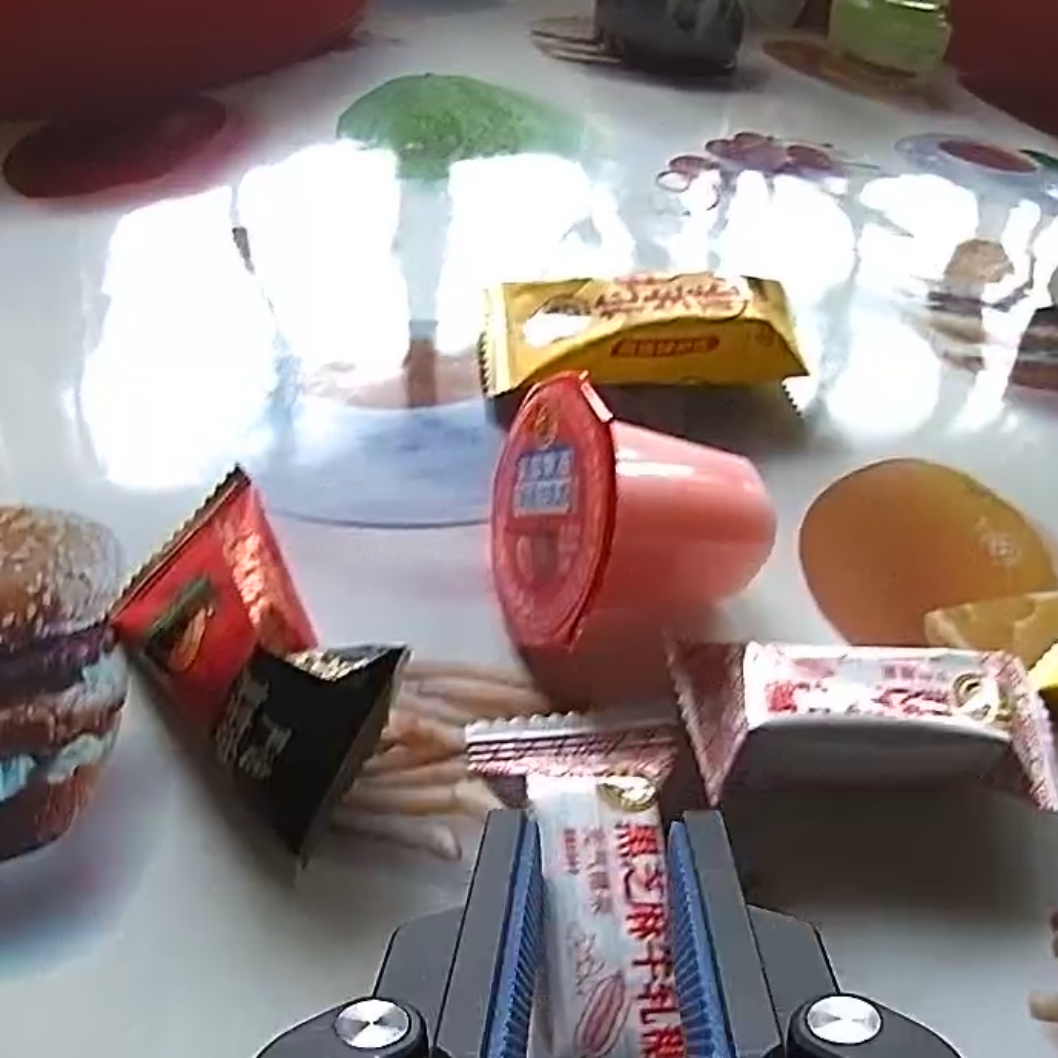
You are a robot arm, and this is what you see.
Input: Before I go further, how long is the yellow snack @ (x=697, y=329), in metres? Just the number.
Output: 0.073
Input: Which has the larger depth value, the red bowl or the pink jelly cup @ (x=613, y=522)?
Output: red bowl
